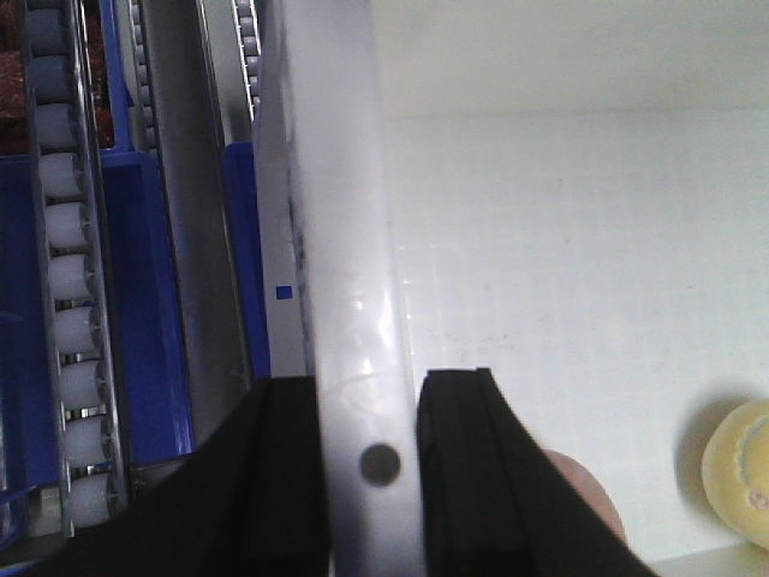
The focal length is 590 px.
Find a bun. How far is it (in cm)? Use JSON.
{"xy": [740, 475], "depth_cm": 31.0}
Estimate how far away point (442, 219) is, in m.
0.331
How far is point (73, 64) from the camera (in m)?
0.419
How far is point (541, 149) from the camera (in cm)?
34.3
